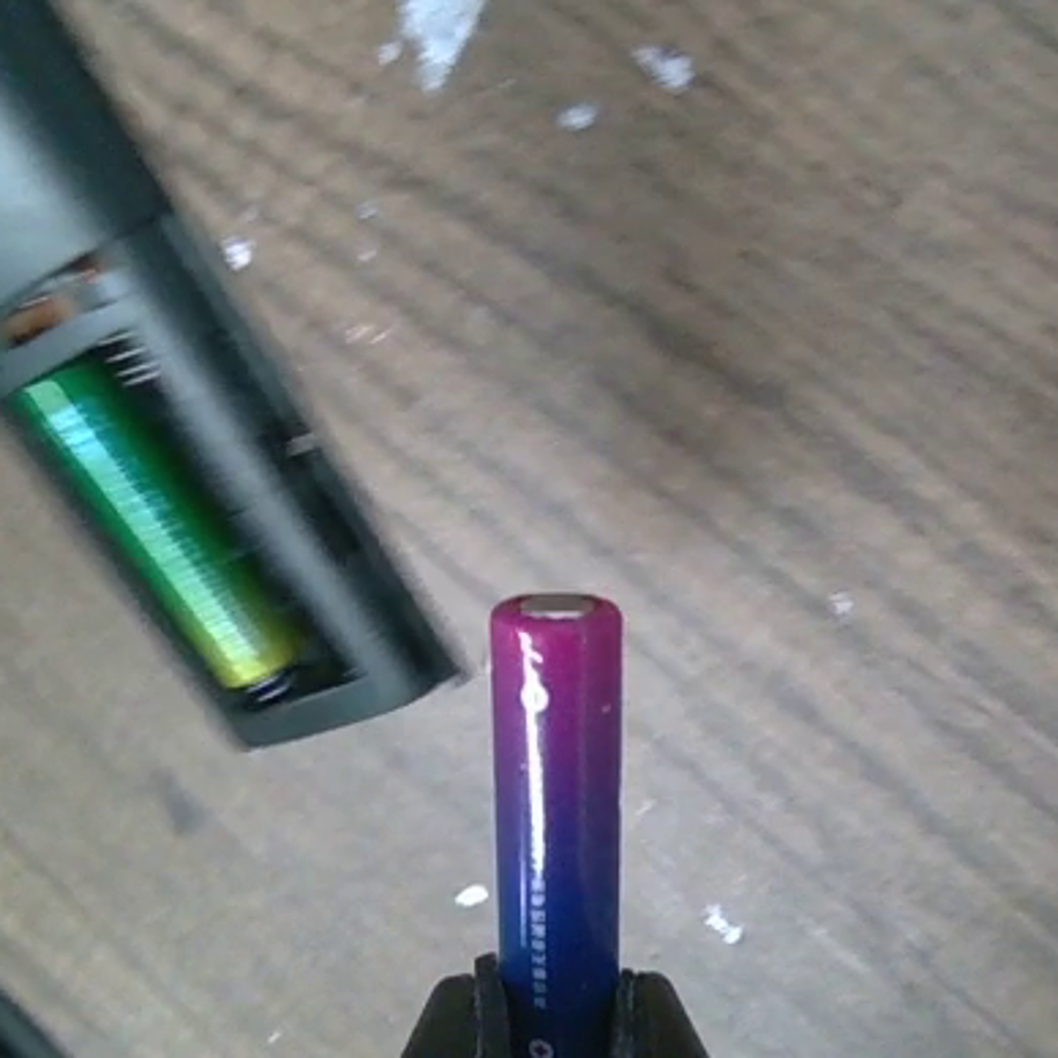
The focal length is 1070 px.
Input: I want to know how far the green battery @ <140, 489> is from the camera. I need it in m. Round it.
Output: 0.12
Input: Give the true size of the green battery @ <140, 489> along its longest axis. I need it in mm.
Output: 44
